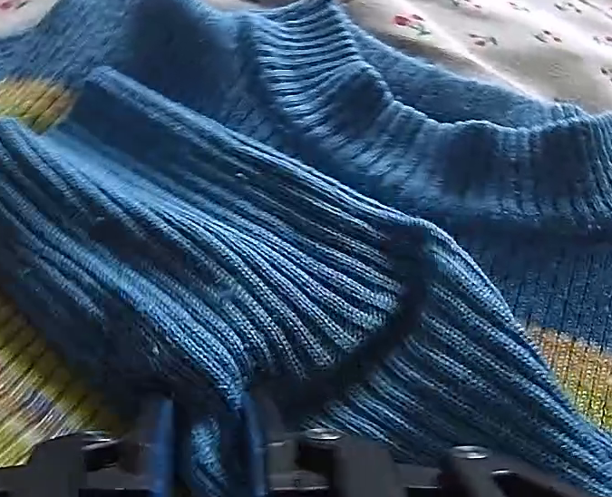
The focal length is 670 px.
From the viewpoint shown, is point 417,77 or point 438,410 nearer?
point 438,410

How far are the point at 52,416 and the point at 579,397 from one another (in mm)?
137

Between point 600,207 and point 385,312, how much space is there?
8.4cm

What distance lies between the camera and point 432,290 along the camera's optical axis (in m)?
0.15

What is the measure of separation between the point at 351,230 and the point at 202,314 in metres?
0.05

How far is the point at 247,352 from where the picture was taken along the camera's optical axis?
152 millimetres

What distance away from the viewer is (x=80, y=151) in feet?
0.65

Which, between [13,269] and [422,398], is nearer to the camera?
[422,398]

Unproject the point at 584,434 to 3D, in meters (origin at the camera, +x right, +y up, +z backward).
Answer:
(0.061, -0.040, -0.134)

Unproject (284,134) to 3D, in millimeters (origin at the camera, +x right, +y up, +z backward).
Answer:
(-7, 36, -212)

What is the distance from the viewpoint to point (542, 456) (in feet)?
0.44

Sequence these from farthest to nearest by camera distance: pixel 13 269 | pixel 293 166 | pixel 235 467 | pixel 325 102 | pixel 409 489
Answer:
pixel 325 102 > pixel 293 166 > pixel 13 269 > pixel 235 467 > pixel 409 489

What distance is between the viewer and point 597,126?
20.4 cm

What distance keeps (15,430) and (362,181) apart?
0.12 metres

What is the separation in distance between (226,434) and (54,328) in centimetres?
6.1

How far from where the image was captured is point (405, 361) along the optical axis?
14.8 centimetres

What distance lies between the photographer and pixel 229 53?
0.22m

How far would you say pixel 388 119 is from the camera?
218 mm

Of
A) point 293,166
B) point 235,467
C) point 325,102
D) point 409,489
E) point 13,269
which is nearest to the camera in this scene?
point 409,489

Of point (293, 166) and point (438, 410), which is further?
point (293, 166)

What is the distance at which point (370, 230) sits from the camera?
7.19 inches

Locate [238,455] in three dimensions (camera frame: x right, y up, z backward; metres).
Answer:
(-0.013, -0.040, -0.127)

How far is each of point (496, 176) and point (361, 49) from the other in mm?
71
